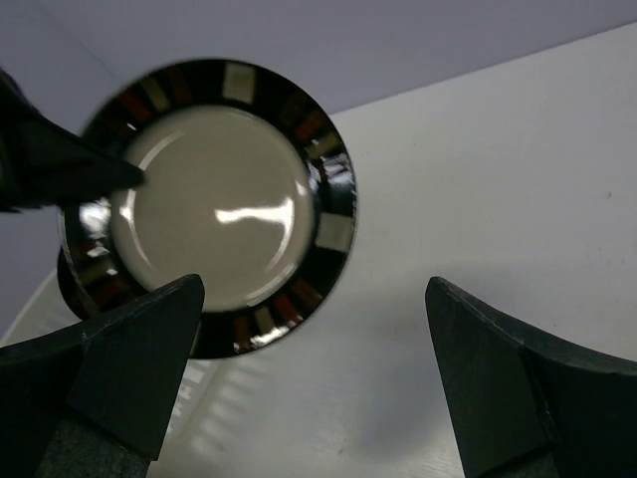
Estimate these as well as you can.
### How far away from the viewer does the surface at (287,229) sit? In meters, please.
0.290 m

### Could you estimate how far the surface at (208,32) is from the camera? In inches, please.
28.1 in

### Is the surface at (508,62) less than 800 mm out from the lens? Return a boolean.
true

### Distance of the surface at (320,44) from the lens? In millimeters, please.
678 mm

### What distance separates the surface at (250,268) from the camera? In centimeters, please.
29.2 cm

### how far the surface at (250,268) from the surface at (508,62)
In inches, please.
21.9 in

